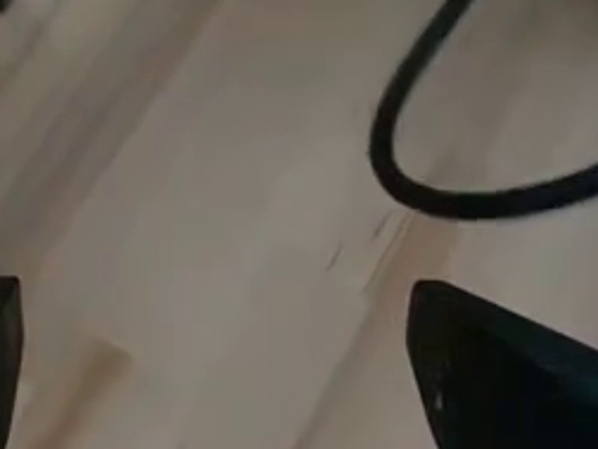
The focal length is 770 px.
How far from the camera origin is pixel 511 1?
348mm

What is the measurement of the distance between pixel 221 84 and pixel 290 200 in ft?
0.17

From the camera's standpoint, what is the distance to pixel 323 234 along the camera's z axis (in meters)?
0.30

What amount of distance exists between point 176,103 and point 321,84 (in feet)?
0.20

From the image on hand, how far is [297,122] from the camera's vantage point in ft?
1.01

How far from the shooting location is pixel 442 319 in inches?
4.06

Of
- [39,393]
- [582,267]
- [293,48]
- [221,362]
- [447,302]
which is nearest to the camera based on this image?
[447,302]

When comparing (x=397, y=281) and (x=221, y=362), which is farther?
(x=397, y=281)

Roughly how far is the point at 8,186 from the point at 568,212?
0.23 metres

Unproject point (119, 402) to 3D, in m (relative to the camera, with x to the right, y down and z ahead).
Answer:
(-0.064, 0.064, 0.271)

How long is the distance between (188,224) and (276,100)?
0.200 ft

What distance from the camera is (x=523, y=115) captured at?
34.3 cm

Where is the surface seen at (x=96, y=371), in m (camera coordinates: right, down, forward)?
(-0.073, 0.053, 0.269)

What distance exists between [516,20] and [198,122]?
15.0 centimetres

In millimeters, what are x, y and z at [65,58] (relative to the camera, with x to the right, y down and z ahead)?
(-87, -62, 276)

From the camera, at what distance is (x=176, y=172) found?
0.941 feet

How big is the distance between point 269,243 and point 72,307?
0.257 feet

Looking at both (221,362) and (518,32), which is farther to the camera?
(518,32)

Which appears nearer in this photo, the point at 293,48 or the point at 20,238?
the point at 20,238

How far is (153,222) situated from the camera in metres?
0.28

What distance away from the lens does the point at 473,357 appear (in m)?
0.10

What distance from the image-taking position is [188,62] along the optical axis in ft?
0.96

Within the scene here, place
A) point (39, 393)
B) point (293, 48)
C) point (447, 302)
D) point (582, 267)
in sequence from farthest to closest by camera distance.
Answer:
point (582, 267)
point (293, 48)
point (39, 393)
point (447, 302)
